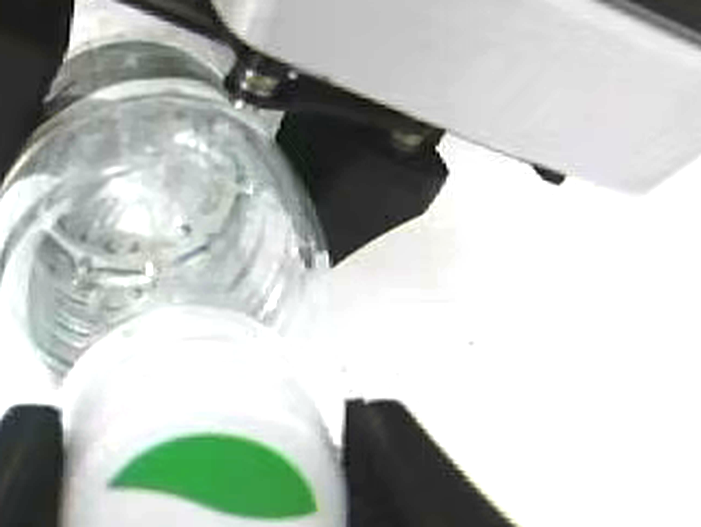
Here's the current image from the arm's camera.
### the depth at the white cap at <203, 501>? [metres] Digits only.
0.107

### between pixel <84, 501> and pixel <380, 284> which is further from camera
pixel <380, 284>

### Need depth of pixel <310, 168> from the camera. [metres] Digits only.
0.213

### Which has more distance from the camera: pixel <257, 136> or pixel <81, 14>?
pixel <81, 14>

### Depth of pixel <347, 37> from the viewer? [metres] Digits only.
0.121

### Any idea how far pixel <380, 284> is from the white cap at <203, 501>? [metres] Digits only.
0.192

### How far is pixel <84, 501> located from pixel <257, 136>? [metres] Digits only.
0.087

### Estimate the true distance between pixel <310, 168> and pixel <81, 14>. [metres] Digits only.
0.075

